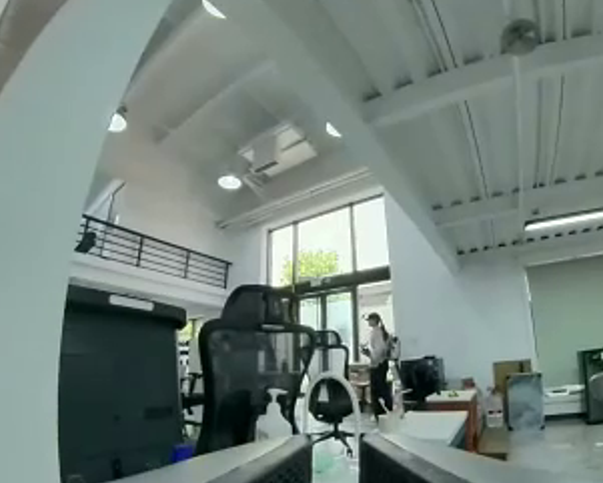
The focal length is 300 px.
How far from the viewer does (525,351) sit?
3.873 metres

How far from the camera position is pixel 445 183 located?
3038 millimetres

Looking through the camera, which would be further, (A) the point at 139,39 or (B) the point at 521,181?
(B) the point at 521,181

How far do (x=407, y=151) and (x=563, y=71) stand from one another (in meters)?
1.410

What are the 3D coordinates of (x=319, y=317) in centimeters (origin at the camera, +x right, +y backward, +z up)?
(39.1, -664.4, -171.1)

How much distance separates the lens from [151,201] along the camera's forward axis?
672.7 cm

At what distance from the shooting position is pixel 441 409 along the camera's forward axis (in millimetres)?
2327

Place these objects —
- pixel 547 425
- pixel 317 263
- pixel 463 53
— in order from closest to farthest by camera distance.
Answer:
pixel 463 53, pixel 547 425, pixel 317 263

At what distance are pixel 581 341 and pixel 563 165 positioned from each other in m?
3.207

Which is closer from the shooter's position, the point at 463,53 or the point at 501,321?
the point at 463,53

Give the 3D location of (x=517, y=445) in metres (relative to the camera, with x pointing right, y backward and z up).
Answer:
(2.649, -2.627, -2.468)

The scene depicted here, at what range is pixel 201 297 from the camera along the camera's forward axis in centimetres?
687.9

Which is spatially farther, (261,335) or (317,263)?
(317,263)

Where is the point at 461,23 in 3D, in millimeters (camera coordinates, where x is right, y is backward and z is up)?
(878, -1459, 1310)

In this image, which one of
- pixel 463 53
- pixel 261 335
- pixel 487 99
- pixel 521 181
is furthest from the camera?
pixel 521 181

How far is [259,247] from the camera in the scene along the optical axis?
795.0 centimetres

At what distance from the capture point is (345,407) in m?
2.550

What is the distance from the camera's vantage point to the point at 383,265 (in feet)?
20.061

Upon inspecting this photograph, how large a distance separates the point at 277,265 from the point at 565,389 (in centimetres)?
675.3

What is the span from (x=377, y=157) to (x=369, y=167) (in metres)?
0.141

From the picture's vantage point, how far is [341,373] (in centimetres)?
258.0

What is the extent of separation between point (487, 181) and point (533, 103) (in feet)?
3.780

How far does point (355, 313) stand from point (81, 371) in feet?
19.461
